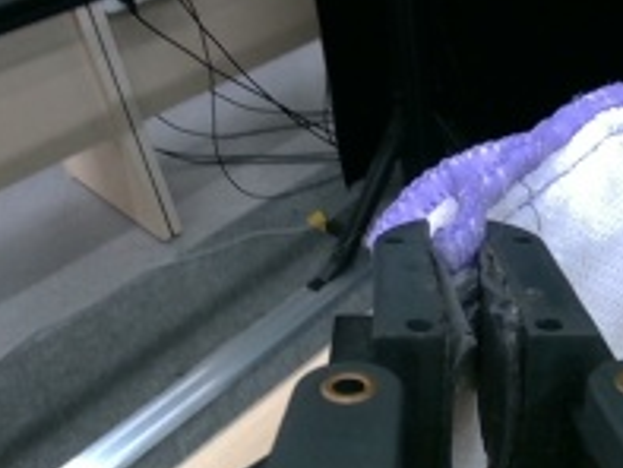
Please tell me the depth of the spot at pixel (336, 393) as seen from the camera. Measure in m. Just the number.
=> 0.07
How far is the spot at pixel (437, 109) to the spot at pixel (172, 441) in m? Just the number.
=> 0.87
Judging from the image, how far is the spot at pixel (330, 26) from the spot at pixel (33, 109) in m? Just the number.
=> 0.65
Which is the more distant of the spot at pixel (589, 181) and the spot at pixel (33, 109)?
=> spot at pixel (33, 109)
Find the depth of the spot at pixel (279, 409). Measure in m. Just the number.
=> 0.51
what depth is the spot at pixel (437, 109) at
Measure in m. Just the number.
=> 1.49
